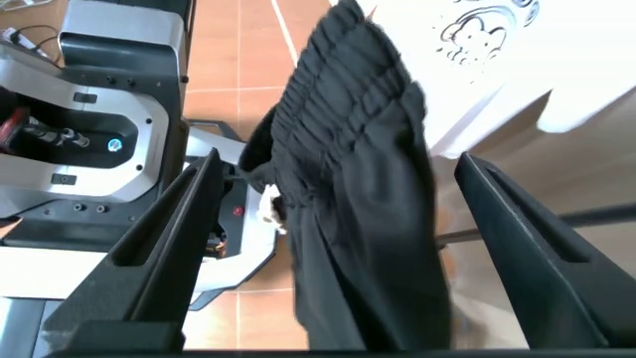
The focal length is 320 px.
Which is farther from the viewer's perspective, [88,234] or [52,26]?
[52,26]

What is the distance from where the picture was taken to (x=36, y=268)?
339 millimetres

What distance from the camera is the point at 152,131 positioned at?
1.348ft

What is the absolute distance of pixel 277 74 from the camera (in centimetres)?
146.1

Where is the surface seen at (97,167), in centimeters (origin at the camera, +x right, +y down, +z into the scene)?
(-27.2, -1.4, 39.6)

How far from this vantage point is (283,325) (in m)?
1.199

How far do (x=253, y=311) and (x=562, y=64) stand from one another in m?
1.165

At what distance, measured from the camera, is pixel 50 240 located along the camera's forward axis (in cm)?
36.1

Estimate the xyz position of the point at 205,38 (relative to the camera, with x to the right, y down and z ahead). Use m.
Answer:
(-0.516, -0.657, 1.486)

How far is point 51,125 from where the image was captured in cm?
39.4

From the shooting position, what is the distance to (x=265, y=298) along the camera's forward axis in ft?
3.990

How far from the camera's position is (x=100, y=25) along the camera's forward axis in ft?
1.358

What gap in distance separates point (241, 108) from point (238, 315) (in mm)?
853

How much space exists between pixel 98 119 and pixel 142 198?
0.382ft

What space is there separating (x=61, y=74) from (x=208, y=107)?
3.342 feet

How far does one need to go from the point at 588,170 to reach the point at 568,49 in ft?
0.832

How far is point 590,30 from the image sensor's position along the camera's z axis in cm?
45.8

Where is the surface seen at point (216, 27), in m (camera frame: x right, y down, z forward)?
(-0.471, -0.718, 1.507)

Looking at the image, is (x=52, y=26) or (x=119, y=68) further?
(x=52, y=26)

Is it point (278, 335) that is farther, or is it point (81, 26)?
point (278, 335)

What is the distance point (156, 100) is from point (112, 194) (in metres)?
0.136
